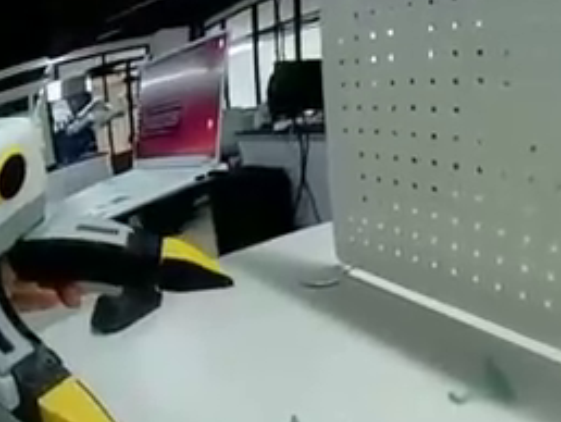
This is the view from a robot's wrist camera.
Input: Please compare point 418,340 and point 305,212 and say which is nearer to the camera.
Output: point 418,340
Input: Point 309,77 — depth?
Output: 301.2 cm
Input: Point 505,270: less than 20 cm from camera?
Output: no
